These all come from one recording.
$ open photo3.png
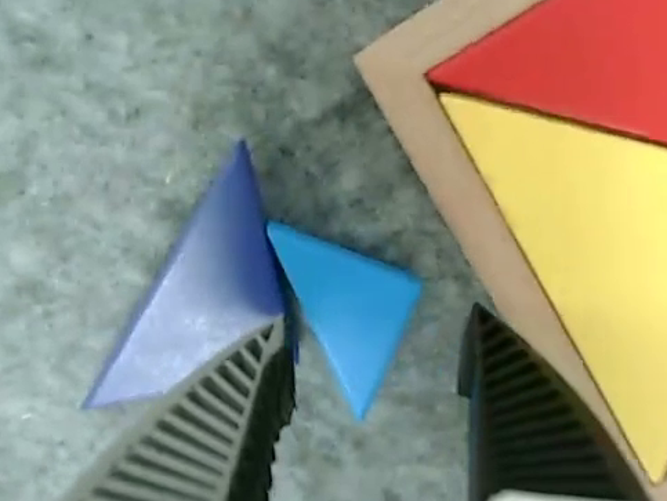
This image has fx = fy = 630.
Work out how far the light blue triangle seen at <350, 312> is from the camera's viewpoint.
About 5 inches.

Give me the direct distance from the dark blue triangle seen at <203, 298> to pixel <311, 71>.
It comes to 2 inches.

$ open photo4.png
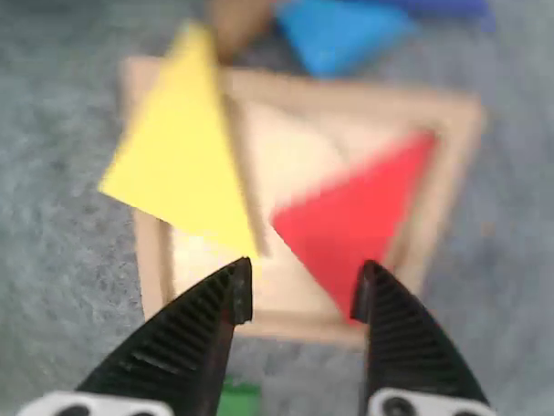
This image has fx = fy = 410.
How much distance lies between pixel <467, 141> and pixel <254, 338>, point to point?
Roughly 6 inches in a straight line.

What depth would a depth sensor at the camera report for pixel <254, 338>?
Approximately 9 inches.

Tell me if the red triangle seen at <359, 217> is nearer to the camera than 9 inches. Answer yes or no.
yes

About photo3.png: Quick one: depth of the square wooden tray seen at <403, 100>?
About 4 inches.

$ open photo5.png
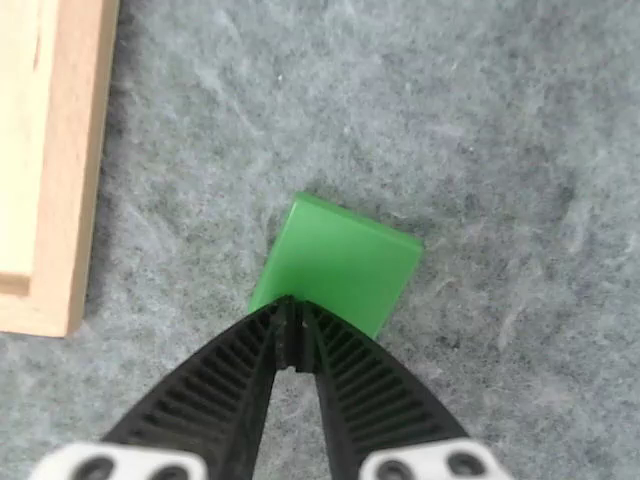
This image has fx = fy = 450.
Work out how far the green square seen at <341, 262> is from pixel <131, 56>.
~3 inches

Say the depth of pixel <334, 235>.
Somewhere near 5 inches.

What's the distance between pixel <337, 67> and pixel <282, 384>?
I'd say 3 inches.

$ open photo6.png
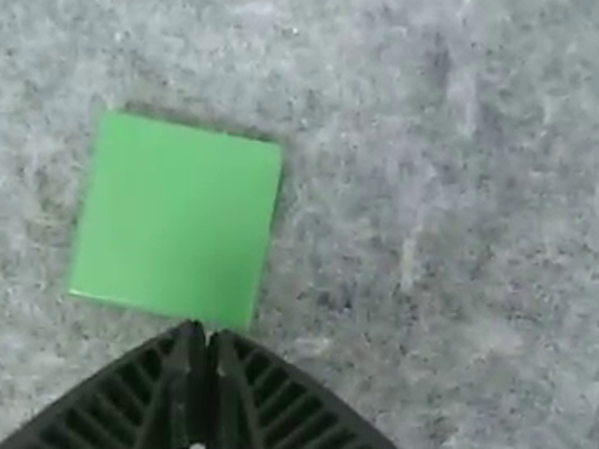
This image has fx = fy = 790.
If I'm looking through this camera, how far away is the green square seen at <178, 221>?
Approximately 6 inches.

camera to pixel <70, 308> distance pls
The camera is 6 inches from pixel <70, 308>.

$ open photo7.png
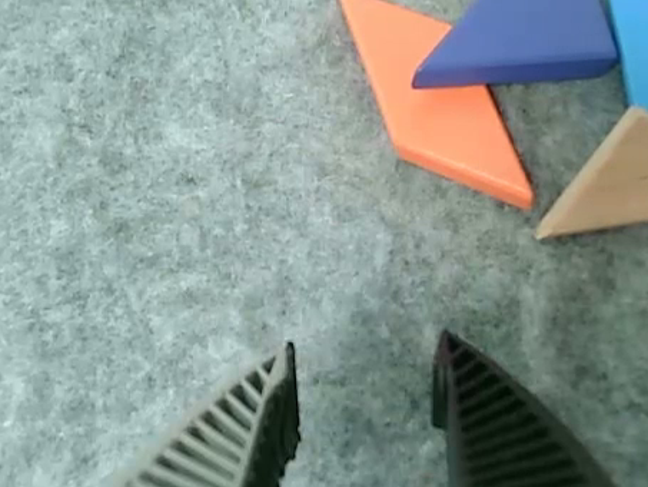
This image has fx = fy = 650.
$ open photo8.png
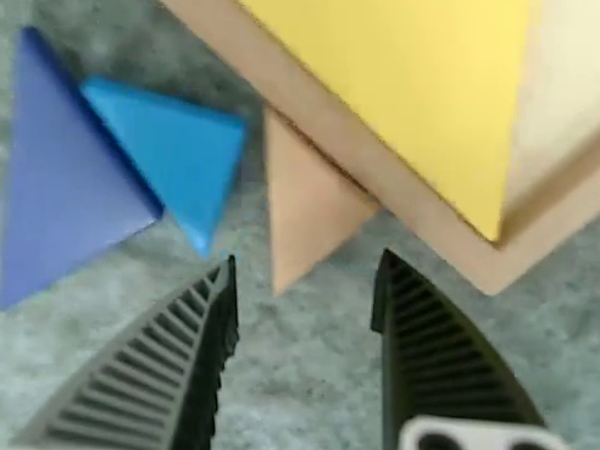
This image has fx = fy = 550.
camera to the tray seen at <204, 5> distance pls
Maybe 4 inches.

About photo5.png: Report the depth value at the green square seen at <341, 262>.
Maybe 5 inches.

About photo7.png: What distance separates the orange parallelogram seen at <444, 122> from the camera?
6 inches from the camera.

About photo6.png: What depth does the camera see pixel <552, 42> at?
7 inches or so.

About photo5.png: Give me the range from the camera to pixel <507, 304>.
I'd say 5 inches.

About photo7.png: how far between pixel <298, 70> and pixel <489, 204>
The distance is about 2 inches.

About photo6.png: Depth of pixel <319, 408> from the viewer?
4 inches from the camera.

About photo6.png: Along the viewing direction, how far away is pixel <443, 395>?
I'd estimate 6 inches.

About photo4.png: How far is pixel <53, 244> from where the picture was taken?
I'd estimate 7 inches.

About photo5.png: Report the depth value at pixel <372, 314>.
It's about 5 inches away.

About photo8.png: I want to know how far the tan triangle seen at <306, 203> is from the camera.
I'd estimate 5 inches.

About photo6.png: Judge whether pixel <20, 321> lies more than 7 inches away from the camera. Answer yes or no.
no

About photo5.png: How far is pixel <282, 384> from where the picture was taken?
5 inches or so.

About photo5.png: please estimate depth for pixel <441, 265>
About 5 inches.

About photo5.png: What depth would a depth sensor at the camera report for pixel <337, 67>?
The depth is 5 inches.

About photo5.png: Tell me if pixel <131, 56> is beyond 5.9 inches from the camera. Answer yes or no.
no

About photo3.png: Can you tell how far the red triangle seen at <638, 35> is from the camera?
Somewhere near 4 inches.

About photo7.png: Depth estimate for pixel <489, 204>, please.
The depth is 6 inches.

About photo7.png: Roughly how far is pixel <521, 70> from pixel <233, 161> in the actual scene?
Best guess: 3 inches.

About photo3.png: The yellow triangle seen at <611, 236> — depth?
It's 5 inches away.

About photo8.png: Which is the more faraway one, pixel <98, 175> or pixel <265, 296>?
I think pixel <265, 296>.

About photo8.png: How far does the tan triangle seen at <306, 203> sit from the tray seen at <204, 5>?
Roughly 2 inches.

